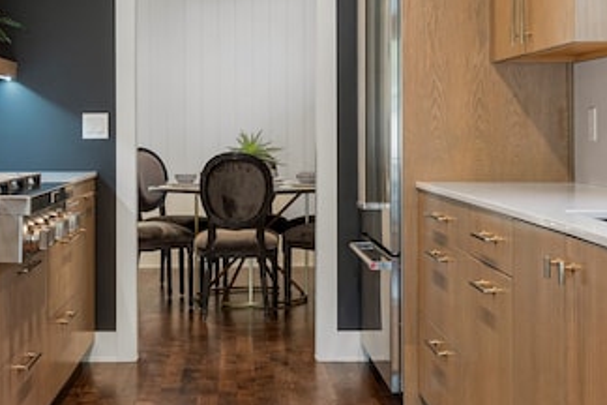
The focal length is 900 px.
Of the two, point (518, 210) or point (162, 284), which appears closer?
point (518, 210)

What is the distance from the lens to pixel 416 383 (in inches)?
138

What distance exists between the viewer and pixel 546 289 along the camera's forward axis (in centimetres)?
203

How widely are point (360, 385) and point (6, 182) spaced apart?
191 centimetres

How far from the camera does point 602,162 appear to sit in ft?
10.5

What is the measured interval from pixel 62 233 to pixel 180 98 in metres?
4.08

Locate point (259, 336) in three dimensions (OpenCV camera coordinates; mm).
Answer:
(-237, 710, 4853)

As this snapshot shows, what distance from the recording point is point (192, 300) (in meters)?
5.76

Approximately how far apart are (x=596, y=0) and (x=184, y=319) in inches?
132

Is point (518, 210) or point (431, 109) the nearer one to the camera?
point (518, 210)

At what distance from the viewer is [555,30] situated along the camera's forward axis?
2.71m

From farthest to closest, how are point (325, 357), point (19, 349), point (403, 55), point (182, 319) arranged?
point (182, 319) > point (325, 357) > point (403, 55) > point (19, 349)

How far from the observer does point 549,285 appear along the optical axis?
201 centimetres

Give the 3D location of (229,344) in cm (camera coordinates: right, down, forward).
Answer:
(-38, 72, 465)

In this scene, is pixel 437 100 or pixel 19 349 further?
pixel 437 100

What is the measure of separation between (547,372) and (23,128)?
2981 millimetres

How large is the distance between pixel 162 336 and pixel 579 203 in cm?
291

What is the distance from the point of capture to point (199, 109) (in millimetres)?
7168

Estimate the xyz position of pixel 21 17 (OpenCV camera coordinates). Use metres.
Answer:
(-1.35, -0.88, 4.21)

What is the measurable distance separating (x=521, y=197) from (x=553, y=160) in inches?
36.7

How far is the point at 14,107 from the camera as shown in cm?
423

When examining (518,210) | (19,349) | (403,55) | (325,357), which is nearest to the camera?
(518,210)

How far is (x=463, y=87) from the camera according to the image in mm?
3470
